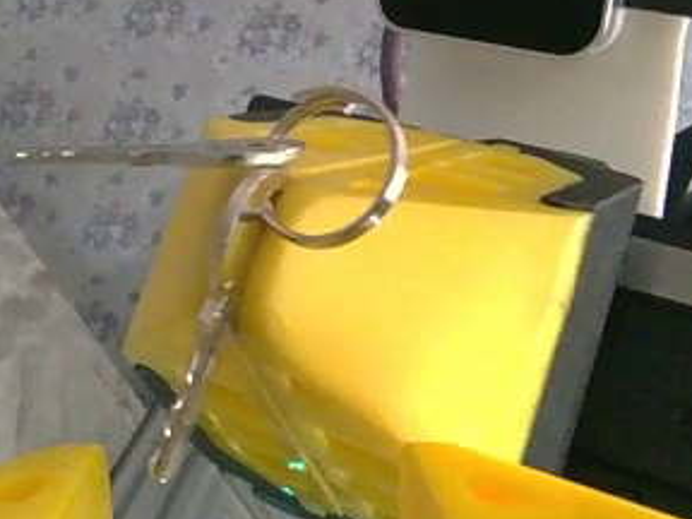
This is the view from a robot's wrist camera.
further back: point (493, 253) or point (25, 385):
point (25, 385)
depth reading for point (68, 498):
7.9 cm
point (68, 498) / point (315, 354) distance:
2.6 cm
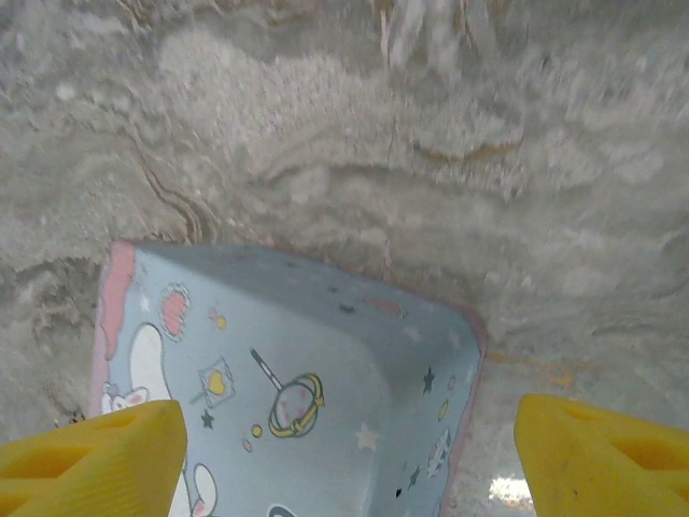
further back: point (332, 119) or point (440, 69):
point (332, 119)
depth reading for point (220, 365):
11.9 cm
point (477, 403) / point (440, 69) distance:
12.4 cm
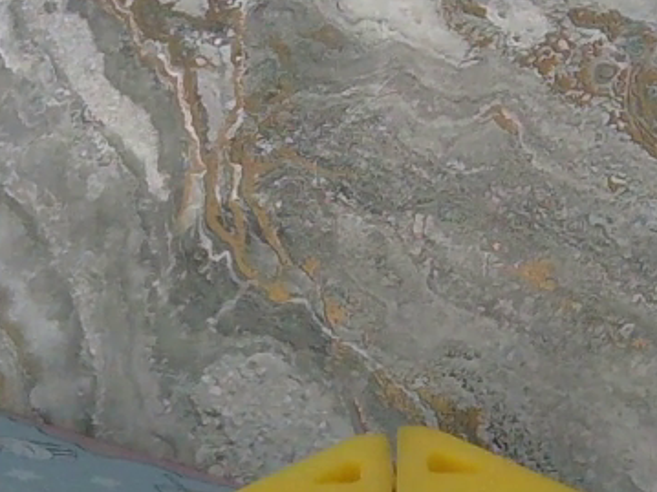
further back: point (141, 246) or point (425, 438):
point (141, 246)
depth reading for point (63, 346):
19.0 cm
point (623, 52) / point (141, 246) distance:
13.2 cm
